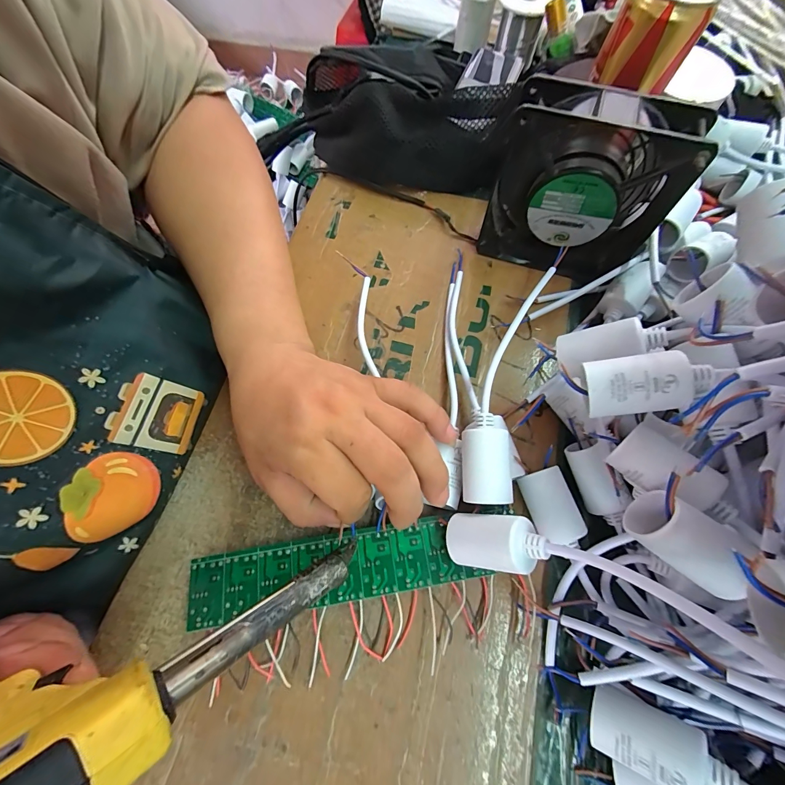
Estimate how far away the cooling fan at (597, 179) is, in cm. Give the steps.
Opposite edges: (514, 114), (707, 168)
True span ≈ 15.3 cm
Span in the image = sqrt((707 - 514)^2 + (168 - 114)^2) = 200 px
Focal length ≈ 350 px
Depth = focal length * true span / span in the image = 350 * 15.3 / 200 = 26.8 cm
